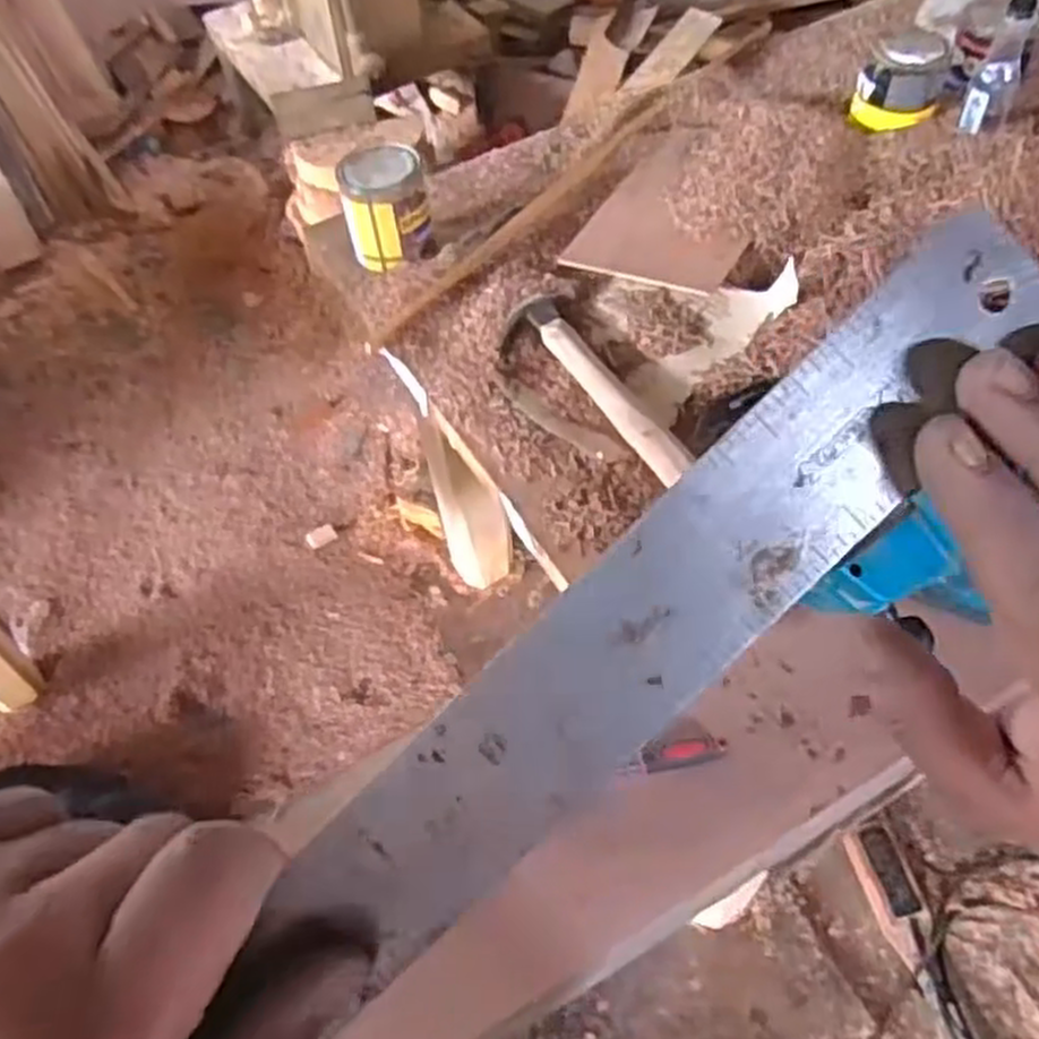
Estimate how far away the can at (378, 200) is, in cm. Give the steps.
Edges: (374, 145), (398, 267)
Physical size ≈ 14.8 cm
Apparent size = √((398 − 374)² + (267 − 145)²) = 124 px
Focal length ≈ 910 px
Depth = focal length × physical size / apparent size = 910 × 14.8 / 124 = 108.6 cm
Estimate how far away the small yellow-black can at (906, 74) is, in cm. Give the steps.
Edges: (902, 31), (902, 129)
Physical size ≈ 12.6 cm
Apparent size = 129 − 31 = 98 px
Depth = focal length × physical size / apparent size = 910 × 12.6 / 98 = 117.0 cm
